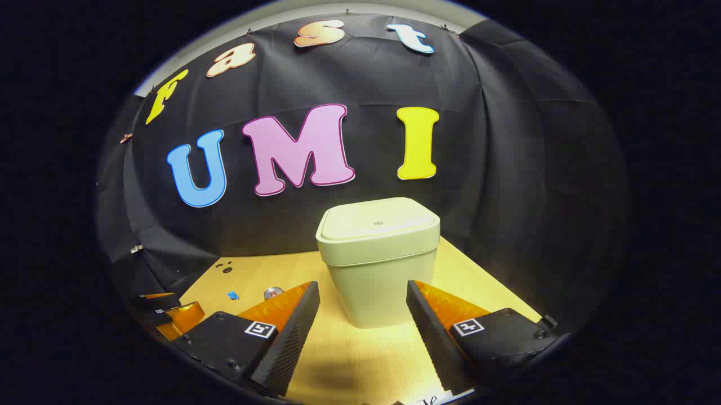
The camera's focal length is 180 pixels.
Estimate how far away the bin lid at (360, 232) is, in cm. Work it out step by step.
Physical span: about 18.7 cm
Opposite edges: (317, 239), (439, 221)
Span in the image = sqrt((439 - 317)^2 + (239 - 221)^2) = 123 px
Distance from the camera = focal length * physical span / span in the image = 180 * 18.7 / 123 = 27.4 cm
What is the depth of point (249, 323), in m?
0.060
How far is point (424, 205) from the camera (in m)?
0.677
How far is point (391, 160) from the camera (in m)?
0.579
